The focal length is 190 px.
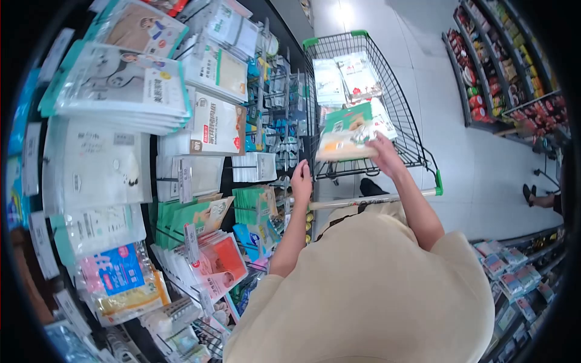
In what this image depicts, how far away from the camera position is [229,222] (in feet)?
2.619

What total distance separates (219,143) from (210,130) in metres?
0.058

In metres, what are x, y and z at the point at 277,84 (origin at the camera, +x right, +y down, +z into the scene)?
(-0.087, -0.632, 1.024)

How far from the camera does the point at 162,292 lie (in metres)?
0.429

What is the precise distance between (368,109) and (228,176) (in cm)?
62.3

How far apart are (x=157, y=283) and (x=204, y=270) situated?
183 millimetres

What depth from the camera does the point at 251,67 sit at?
2.432ft

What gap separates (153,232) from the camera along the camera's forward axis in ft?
1.817

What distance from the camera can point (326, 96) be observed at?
924 mm

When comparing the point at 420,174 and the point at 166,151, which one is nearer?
the point at 166,151

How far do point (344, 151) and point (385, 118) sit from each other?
21.17 inches

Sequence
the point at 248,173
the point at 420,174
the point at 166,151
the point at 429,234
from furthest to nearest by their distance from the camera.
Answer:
1. the point at 420,174
2. the point at 248,173
3. the point at 166,151
4. the point at 429,234

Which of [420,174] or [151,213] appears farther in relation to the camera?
[420,174]

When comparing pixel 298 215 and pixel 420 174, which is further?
pixel 420 174

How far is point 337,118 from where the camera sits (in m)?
0.628

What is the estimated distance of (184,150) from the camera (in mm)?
440

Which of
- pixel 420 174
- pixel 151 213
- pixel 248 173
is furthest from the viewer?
pixel 420 174

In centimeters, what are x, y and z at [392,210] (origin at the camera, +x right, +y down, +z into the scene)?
(30.2, 7.2, 49.3)

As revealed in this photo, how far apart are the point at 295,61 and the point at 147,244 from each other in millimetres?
1384

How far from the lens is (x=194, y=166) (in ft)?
1.907

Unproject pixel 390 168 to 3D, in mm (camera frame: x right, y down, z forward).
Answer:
(267, -50, 453)

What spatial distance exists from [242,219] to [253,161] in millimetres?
259

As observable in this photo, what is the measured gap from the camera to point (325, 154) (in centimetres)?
51.7
